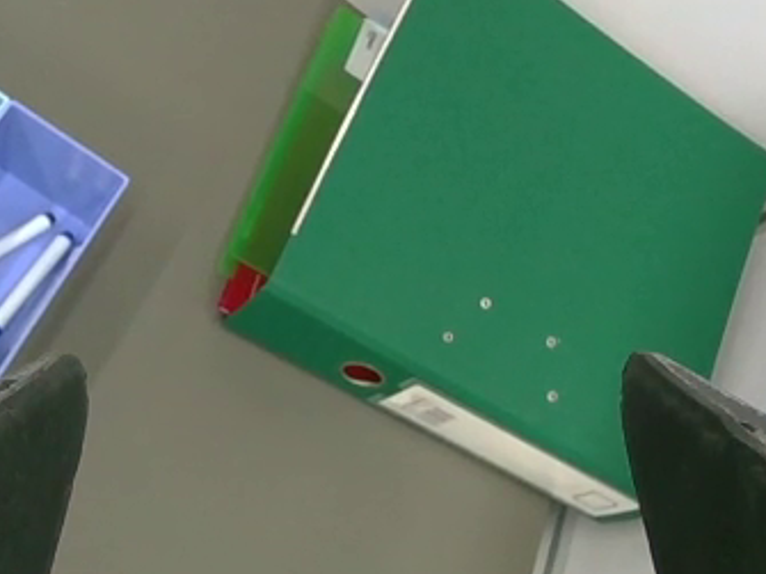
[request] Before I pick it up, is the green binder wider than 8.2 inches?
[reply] yep
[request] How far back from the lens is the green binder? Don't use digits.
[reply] twenty-three inches
